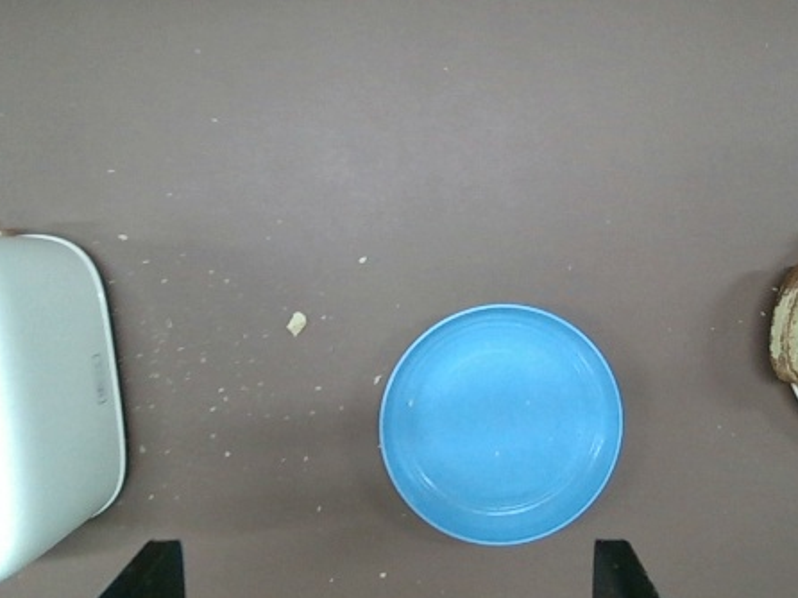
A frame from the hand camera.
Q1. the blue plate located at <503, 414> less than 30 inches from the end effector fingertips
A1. yes

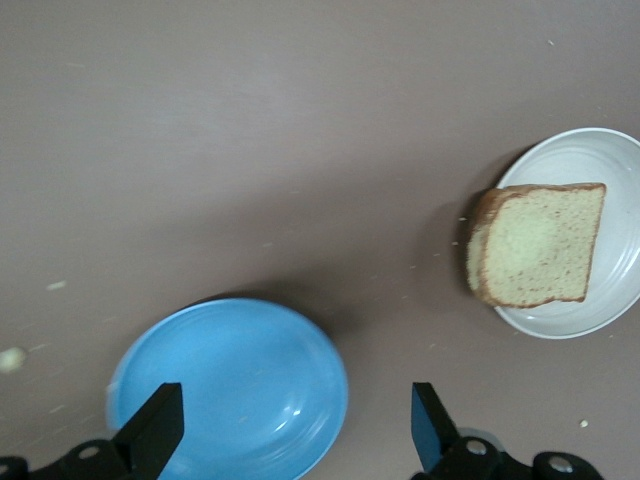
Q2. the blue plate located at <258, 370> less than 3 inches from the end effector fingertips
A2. no

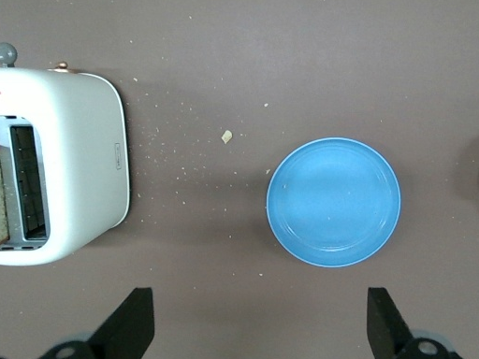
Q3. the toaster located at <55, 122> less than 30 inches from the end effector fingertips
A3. yes

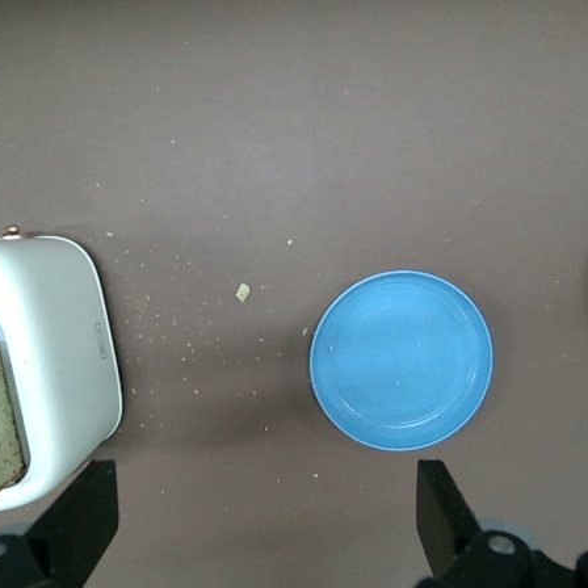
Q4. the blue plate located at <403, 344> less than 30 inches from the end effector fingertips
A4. yes

